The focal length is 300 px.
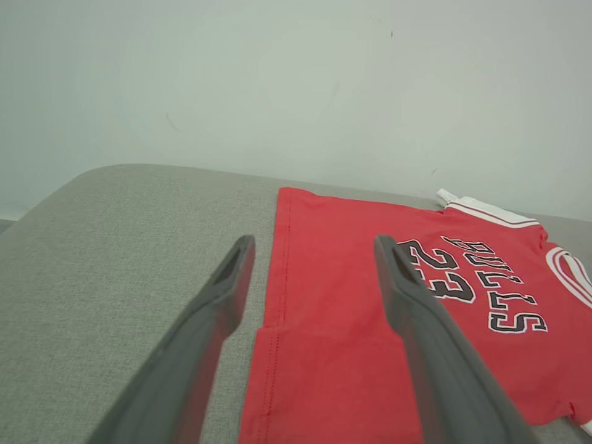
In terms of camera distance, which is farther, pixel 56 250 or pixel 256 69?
pixel 256 69

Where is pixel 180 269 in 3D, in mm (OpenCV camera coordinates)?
(-109, 45, 293)

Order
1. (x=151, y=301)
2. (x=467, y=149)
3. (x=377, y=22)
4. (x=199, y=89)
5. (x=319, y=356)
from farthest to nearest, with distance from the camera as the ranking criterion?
(x=467, y=149) > (x=199, y=89) > (x=377, y=22) > (x=151, y=301) > (x=319, y=356)

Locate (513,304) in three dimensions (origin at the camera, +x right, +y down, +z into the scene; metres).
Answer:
(0.227, 0.087, 0.301)

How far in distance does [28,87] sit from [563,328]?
2.953 ft

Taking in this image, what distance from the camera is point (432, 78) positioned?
557 millimetres

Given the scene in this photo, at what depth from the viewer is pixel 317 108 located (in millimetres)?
585

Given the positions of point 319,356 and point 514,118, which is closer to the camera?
point 319,356

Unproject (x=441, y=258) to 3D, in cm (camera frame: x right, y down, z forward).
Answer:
(17.1, 4.3, 34.6)

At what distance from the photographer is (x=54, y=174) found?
26.12 inches

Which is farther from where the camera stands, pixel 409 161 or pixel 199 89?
pixel 409 161

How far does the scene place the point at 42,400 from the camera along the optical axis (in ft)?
0.643

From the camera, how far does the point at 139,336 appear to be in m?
0.236

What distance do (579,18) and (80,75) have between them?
93.6cm

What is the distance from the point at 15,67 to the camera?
54.0 cm

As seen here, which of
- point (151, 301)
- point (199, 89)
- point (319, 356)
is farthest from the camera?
point (199, 89)

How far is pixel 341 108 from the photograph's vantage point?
586 millimetres

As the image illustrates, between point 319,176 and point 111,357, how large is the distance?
52.2 centimetres

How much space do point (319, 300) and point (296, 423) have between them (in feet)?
0.318

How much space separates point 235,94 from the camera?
0.569 m

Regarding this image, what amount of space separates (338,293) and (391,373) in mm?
79

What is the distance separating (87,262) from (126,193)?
13.2cm

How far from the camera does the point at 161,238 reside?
32.6 centimetres
